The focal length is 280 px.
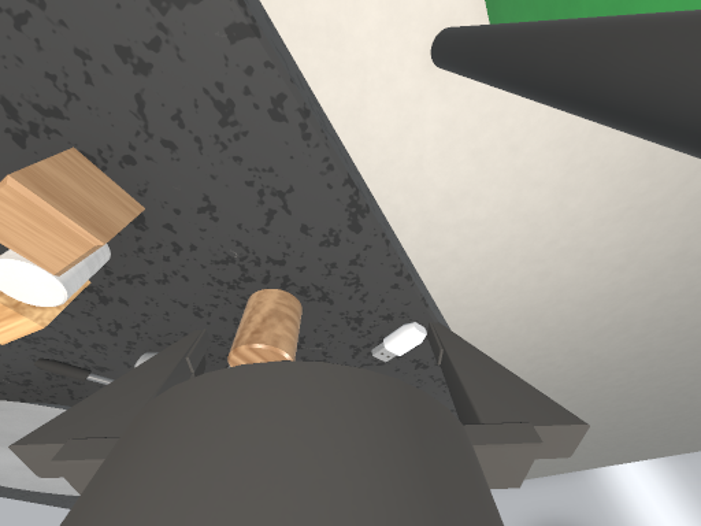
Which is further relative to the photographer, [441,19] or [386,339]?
[441,19]

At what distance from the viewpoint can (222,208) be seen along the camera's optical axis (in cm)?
11.8

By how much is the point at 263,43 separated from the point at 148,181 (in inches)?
2.67

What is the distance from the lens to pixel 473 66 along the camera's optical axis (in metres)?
0.521

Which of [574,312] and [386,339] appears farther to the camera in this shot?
[574,312]

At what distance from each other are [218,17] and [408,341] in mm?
160

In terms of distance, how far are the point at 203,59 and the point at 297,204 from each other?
0.178 ft

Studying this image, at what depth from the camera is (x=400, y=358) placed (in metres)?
0.191

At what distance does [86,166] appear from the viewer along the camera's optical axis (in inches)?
4.00

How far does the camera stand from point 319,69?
0.782m

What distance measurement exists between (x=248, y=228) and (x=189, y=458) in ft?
0.324

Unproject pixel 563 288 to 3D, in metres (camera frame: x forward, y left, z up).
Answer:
(1.341, -1.009, -0.120)

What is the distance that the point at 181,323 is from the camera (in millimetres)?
164

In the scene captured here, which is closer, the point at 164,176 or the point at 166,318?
the point at 164,176

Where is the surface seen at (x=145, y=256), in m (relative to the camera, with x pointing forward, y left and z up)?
(0.133, 0.096, 0.003)

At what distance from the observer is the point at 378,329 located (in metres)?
0.171

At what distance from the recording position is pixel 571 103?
0.305m
